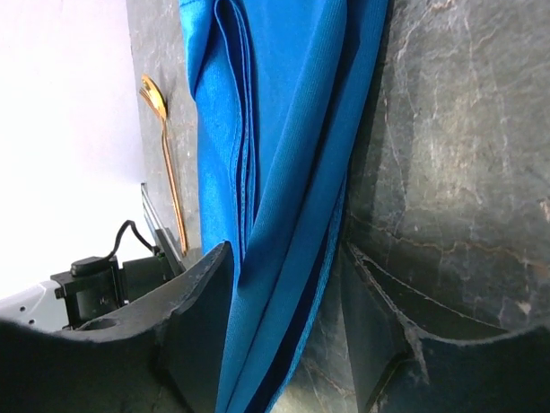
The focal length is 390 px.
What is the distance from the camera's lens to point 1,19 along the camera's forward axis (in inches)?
24.68

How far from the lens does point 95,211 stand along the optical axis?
78.4cm

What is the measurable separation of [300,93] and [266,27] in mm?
70

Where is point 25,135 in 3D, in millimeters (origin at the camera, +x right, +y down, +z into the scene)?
(-435, -125, 691)

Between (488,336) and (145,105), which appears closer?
(488,336)

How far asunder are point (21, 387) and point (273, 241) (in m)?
0.10

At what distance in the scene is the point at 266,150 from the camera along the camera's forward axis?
0.19 meters

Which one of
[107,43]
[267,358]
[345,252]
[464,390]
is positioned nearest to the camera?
[464,390]

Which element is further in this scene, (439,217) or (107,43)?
(107,43)

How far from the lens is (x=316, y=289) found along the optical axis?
0.15 meters

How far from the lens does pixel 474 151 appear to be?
95mm

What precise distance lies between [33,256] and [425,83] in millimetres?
838

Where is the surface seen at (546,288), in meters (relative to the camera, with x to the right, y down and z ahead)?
(0.060, 0.018, 0.083)

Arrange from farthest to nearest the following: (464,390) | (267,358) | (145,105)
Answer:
(145,105) > (267,358) > (464,390)

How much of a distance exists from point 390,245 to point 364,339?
1.75 inches

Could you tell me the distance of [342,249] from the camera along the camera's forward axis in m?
0.14

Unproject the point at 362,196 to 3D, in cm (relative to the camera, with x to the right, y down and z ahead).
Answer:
(3.2, -0.4, 14.0)

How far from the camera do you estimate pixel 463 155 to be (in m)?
0.10

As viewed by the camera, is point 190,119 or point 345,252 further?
point 190,119

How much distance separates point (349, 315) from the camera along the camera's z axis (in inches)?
4.58

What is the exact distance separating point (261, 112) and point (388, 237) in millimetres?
92

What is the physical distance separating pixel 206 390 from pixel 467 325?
0.207ft

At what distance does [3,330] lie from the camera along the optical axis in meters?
0.03
